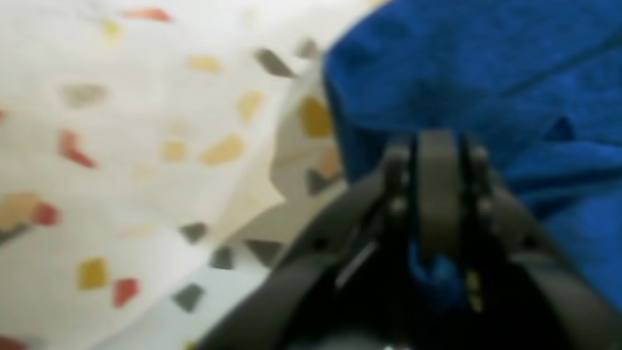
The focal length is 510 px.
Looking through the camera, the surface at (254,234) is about 6.4 inches away.
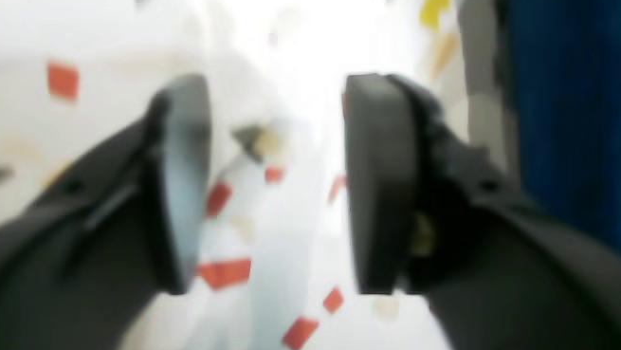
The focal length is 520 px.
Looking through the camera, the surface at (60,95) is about 4.5 inches away.
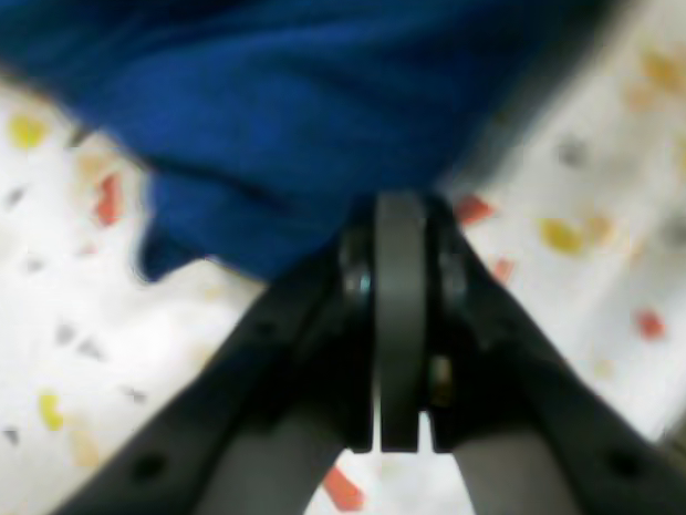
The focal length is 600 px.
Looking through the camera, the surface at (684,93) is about 6.2 inches away.
